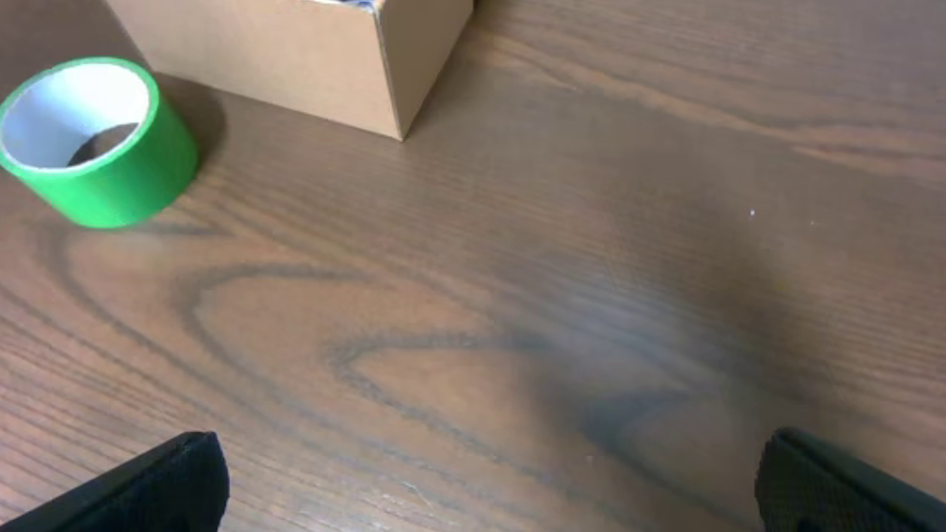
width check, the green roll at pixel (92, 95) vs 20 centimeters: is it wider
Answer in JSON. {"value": false}
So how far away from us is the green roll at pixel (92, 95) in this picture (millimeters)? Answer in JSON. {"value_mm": 338}
